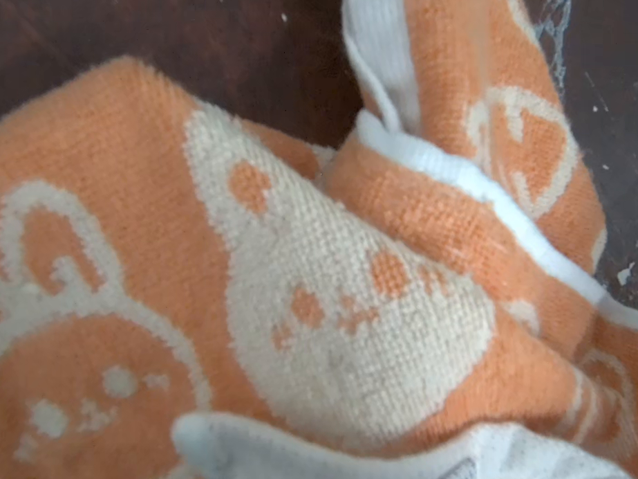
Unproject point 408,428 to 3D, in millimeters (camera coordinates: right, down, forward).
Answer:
(16, 31, 81)

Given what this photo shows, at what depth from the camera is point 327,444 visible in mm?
82

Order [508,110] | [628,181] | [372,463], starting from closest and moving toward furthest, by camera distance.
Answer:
[372,463] < [508,110] < [628,181]

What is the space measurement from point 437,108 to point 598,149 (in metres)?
0.098

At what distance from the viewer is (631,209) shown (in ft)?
0.532

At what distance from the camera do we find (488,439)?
3.39 inches

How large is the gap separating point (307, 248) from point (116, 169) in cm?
3.8

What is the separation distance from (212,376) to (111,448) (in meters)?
0.028

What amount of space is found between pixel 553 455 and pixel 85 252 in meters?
0.099

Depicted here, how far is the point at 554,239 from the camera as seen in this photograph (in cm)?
12.8

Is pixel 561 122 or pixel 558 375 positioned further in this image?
pixel 561 122

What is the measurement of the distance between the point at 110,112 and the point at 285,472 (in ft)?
0.221

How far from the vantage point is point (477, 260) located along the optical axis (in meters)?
0.088

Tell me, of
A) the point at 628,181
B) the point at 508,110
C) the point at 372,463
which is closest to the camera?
the point at 372,463

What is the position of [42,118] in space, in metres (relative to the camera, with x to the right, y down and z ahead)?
(-0.050, -0.020, 0.087)

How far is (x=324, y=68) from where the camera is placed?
0.124 meters

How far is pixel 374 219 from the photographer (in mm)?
87

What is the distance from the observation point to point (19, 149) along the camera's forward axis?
3.35 inches

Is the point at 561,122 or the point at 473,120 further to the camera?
the point at 561,122

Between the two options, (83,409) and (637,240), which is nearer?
(83,409)

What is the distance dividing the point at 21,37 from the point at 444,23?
3.44 inches

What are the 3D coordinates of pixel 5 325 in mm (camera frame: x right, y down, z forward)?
(-59, 15, 90)

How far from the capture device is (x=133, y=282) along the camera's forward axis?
9.1cm
